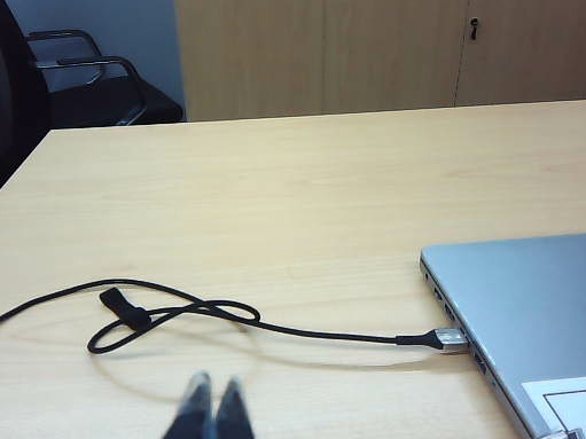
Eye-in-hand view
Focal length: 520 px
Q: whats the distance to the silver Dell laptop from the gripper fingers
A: The silver Dell laptop is 29.4 cm away.
